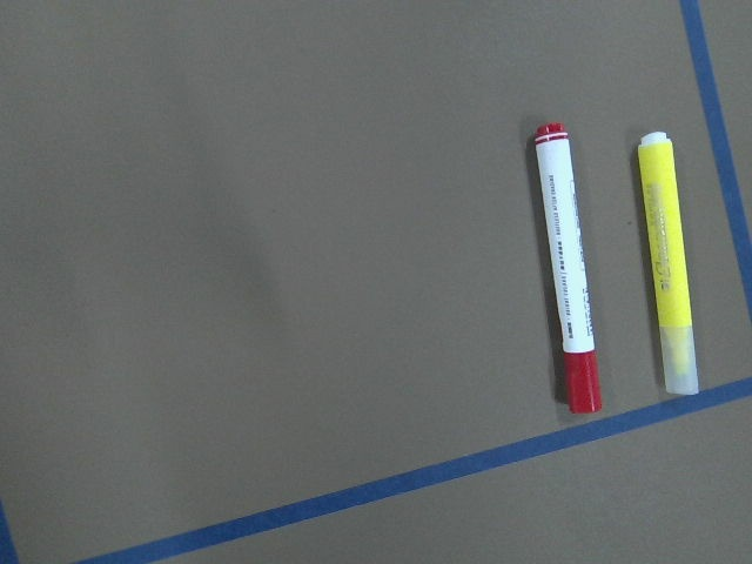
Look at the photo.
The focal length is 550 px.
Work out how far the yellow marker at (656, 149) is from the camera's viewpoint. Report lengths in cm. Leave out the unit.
27.0

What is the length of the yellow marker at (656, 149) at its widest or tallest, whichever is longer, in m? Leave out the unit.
0.132

